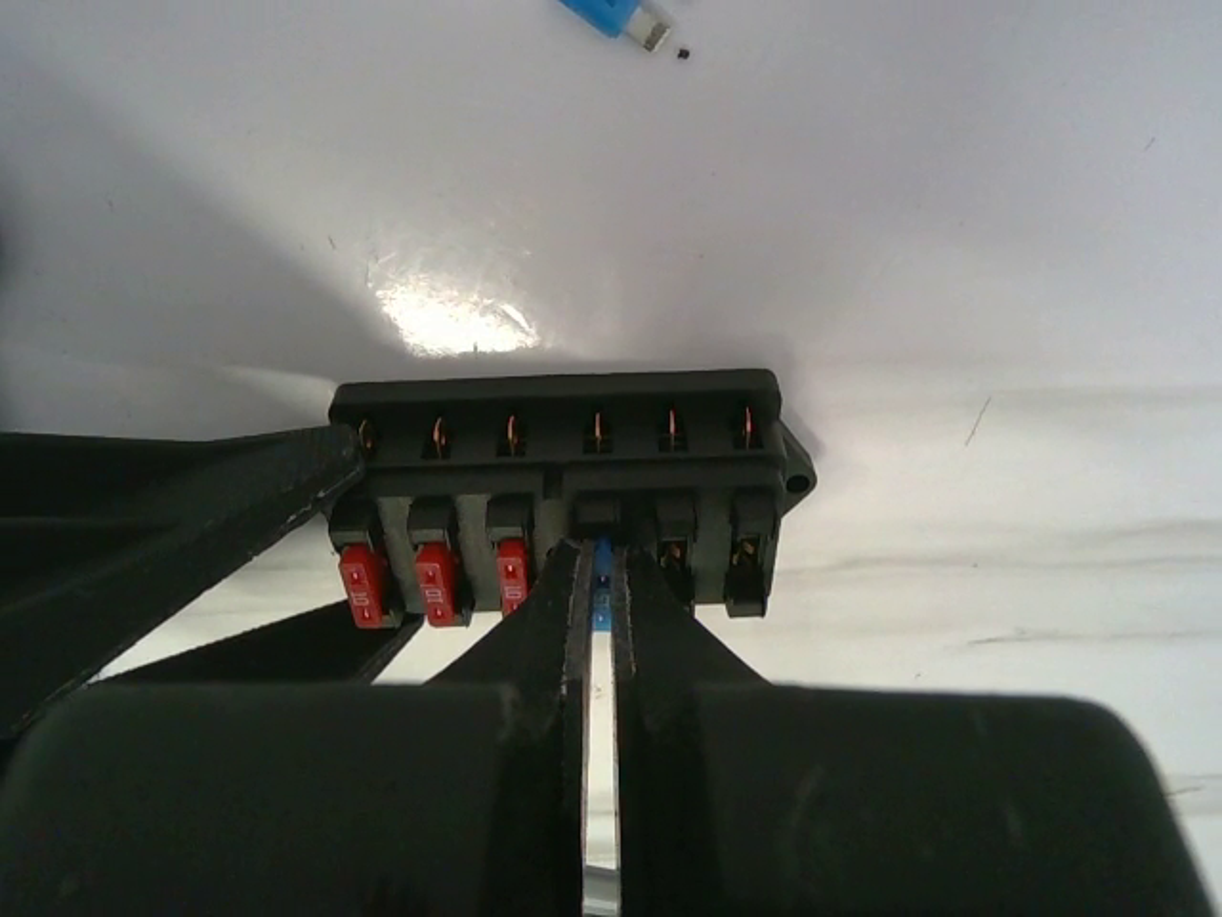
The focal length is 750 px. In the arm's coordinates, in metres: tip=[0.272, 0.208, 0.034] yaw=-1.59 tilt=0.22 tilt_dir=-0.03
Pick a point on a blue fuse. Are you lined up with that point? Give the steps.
Blue fuse: at (642, 33)
Where the gripper would land: (591, 461)
Gap right in the image: about 0.010 m
Gap up in the image: about 0.087 m
Image right, in the arm's axes = (cos(yaw), sin(yaw)) = (cos(-1.59), sin(-1.59)) = (-0.019, -1.000)
Image up, in the arm's axes = (-sin(yaw), cos(yaw)) = (1.000, -0.019)
Move = gap right * image right + gap up * image up = 0.010 * (-0.019, -1.000) + 0.087 * (1.000, -0.019) = (0.087, -0.012) m
New position = tip + move = (0.272, 0.208) + (0.087, -0.012) = (0.359, 0.196) m
Length of the move = sqrt(0.087^2 + (-0.012)^2) = 0.088 m
Lined up (within 0.02 m)? 0.088 >= 0.02, so no
